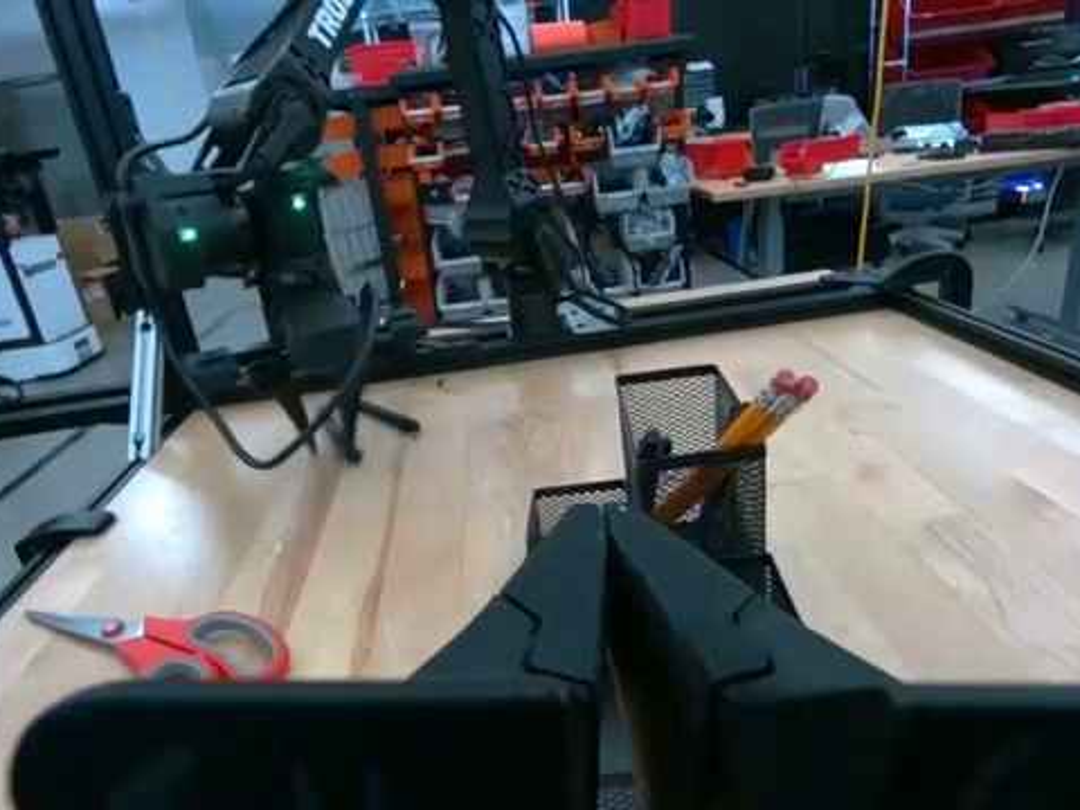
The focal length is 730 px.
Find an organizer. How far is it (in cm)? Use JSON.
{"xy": [676, 401], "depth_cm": 37.6}
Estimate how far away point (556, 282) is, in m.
0.711
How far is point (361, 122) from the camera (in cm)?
218.9
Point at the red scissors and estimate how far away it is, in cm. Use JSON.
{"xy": [167, 649], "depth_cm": 36.0}
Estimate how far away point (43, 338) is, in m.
3.496
